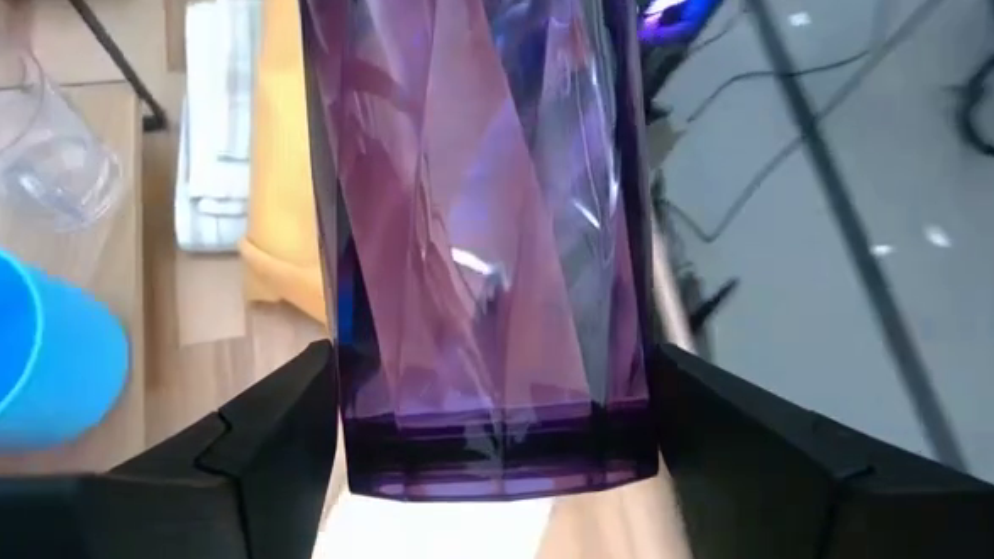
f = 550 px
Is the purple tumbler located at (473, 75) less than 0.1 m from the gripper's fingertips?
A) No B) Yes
B
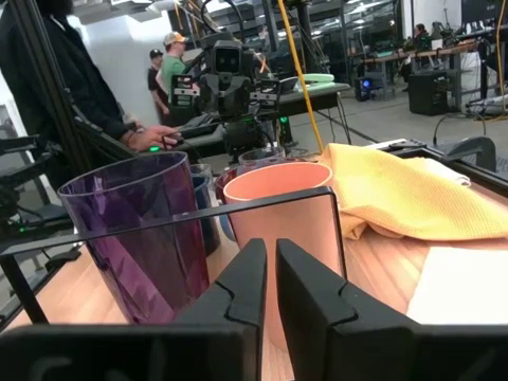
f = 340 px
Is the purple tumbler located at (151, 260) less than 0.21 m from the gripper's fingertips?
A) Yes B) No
A
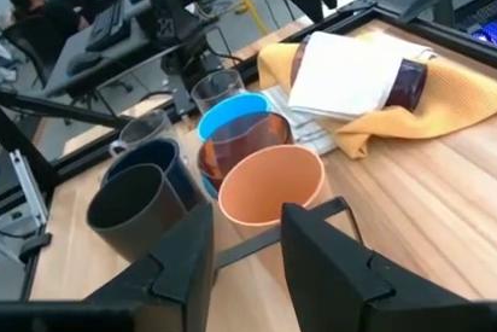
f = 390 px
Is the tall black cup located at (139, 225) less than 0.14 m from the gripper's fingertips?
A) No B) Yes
A
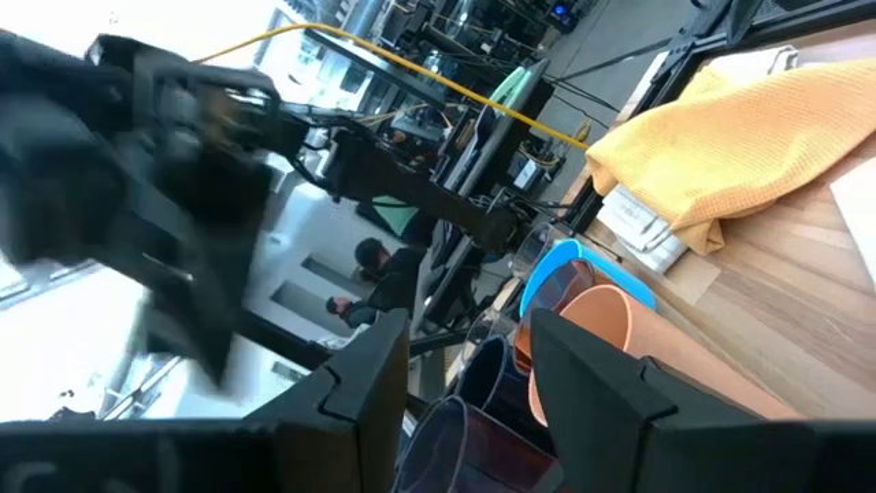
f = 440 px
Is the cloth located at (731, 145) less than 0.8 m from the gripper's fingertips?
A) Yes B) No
A
